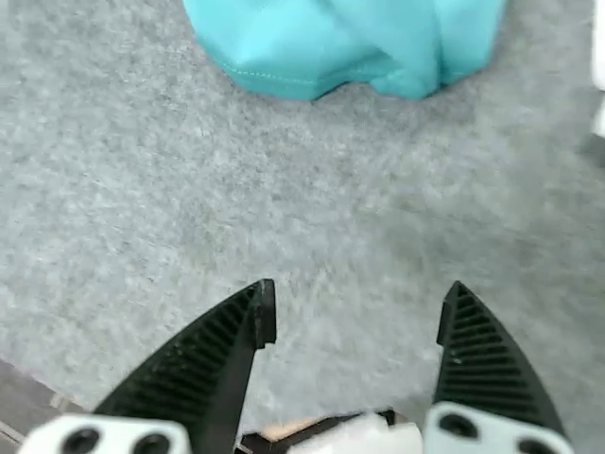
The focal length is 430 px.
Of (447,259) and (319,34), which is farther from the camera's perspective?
(447,259)

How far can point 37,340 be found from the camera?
0.239 metres

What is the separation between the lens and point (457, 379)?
8.8 cm

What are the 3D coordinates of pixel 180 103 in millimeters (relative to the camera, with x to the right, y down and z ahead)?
(-53, -57, 207)

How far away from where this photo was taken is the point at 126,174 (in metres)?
0.217

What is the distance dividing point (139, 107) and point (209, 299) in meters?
0.101

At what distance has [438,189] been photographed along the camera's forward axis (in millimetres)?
194

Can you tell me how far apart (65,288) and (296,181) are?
0.138 m

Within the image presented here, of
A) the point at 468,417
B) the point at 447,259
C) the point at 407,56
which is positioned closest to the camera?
the point at 468,417

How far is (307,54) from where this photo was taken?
16.6cm

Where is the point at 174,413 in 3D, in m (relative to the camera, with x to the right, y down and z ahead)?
(-0.022, 0.036, 0.082)

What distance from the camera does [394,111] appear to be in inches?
7.55

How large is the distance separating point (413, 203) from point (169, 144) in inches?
4.72

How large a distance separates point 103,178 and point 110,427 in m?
0.169

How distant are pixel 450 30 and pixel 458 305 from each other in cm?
9.8

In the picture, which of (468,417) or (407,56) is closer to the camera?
(468,417)

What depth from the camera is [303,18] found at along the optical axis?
16.0 cm

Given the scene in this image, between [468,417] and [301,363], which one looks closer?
[468,417]

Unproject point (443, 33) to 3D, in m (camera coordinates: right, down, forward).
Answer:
(0.054, -0.067, 0.153)

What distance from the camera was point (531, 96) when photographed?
0.602 ft

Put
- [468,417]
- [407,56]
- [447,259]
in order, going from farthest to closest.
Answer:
[447,259] → [407,56] → [468,417]

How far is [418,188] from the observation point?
196 millimetres

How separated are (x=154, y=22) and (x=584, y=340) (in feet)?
0.805
